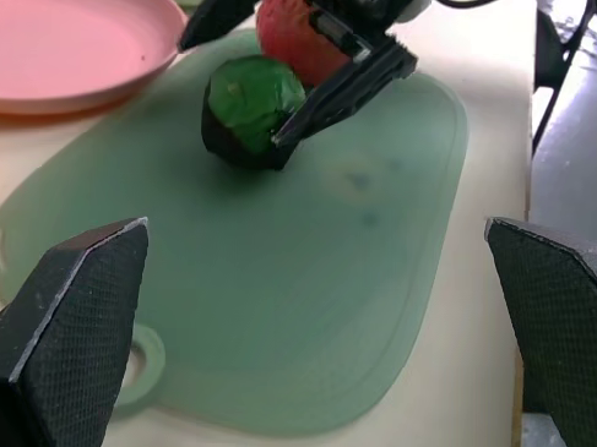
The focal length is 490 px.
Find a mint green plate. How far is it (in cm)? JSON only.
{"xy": [287, 285], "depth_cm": 22.5}
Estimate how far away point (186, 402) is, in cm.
18.0
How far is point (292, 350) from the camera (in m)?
0.201
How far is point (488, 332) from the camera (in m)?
0.221
